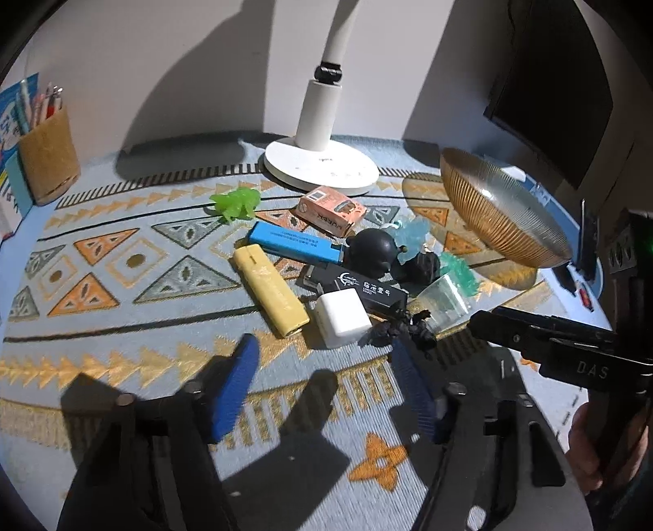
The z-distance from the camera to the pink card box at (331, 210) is 22.7 centimetres.
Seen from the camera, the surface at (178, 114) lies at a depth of 26.7 centimetres.
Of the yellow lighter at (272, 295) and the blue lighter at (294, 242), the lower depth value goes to the yellow lighter.
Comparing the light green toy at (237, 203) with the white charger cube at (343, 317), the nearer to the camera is the white charger cube.
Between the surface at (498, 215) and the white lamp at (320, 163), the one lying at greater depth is the white lamp at (320, 163).
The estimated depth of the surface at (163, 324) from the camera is 14.3 centimetres.
